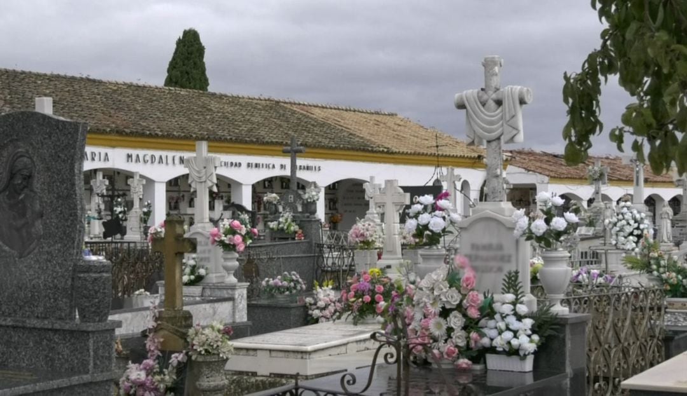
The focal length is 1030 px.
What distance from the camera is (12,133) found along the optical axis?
7180 mm

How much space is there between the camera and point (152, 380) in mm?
7949

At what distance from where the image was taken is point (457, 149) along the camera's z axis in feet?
127

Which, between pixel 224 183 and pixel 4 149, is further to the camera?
pixel 224 183

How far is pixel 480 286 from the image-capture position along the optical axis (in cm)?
837

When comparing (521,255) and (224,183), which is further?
(224,183)

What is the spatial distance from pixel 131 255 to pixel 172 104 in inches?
560

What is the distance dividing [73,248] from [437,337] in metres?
2.87

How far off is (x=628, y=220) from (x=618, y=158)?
3973 centimetres

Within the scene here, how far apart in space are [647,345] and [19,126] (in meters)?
6.19

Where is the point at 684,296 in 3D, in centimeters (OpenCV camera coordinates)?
(409, 118, 1239)

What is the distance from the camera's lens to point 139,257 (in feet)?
57.0

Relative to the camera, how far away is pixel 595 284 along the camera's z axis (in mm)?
10773

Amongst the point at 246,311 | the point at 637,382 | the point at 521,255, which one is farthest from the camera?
the point at 246,311

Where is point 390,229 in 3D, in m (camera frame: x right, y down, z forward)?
(0.80, 0.53, 17.53)

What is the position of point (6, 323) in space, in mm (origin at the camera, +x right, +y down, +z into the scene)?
(-2291, 851, 7012)

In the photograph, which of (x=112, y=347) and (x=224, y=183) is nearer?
(x=112, y=347)

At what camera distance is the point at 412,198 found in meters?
29.9

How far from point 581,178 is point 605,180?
7332 mm

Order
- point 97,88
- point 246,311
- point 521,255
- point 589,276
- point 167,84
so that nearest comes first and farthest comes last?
point 521,255 < point 589,276 < point 246,311 < point 97,88 < point 167,84

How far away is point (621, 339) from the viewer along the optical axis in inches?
367

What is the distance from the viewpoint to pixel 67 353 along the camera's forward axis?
667cm

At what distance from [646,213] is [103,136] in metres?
13.7
